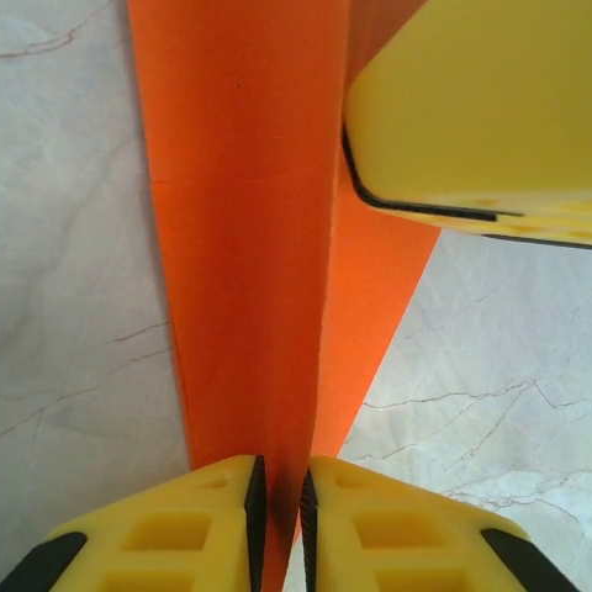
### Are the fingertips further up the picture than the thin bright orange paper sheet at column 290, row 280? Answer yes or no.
No

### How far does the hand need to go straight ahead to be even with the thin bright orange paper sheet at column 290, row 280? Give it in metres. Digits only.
0.022

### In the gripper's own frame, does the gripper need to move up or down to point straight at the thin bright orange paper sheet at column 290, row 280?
up

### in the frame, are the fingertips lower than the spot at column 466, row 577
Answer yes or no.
No

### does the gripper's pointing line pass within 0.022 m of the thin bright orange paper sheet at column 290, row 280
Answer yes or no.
No

